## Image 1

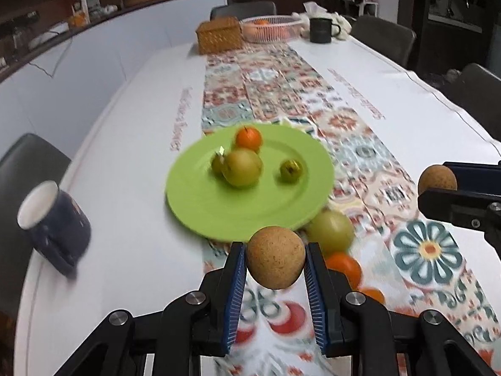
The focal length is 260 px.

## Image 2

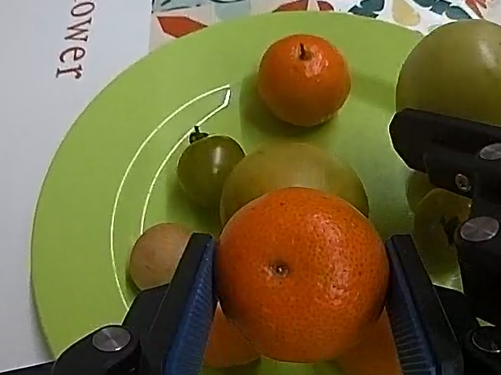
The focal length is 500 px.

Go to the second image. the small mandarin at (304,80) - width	41 mm
